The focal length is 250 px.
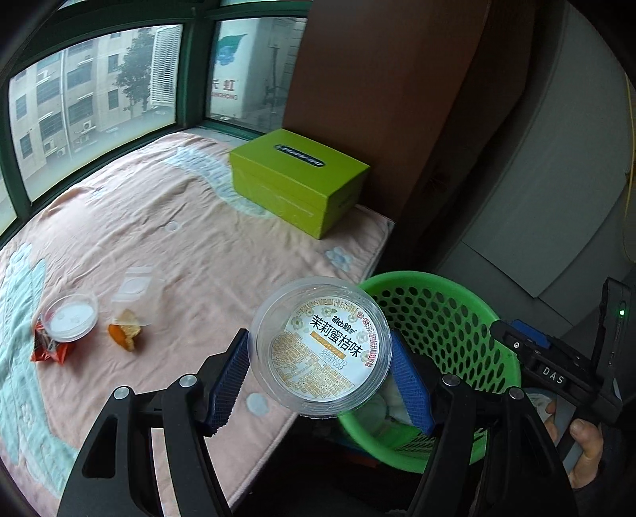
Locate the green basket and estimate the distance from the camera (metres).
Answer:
(493,350), 0.278 metres

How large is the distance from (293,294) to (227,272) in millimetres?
212

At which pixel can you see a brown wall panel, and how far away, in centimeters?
[378, 100], 33.5 centimeters

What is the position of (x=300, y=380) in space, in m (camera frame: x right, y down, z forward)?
(-0.008, 0.050, 0.103)

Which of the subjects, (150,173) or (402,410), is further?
(150,173)

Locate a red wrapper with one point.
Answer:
(50, 350)

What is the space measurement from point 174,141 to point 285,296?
2.302 ft

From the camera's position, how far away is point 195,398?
0.066 metres

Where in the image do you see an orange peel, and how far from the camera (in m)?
(123, 332), 0.203 m

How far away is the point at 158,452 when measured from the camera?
0.499 feet

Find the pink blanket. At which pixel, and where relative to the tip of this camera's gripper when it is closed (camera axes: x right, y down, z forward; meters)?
(191, 223), offset (-0.207, -0.113, 0.229)

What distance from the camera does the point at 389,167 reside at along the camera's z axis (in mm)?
409

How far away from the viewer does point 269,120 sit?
3.165 ft

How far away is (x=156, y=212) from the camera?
1.179 feet

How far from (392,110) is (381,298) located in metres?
0.314

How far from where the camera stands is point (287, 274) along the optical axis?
332 millimetres

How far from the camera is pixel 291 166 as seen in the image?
0.357m

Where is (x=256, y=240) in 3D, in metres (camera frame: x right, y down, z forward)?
(-0.092, -0.046, 0.363)

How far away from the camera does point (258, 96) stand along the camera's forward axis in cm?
83.7

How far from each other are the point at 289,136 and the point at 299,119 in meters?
0.048

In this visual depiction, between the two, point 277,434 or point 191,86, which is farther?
point 191,86

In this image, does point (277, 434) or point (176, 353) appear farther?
point (176, 353)

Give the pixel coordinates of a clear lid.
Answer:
(72, 316)
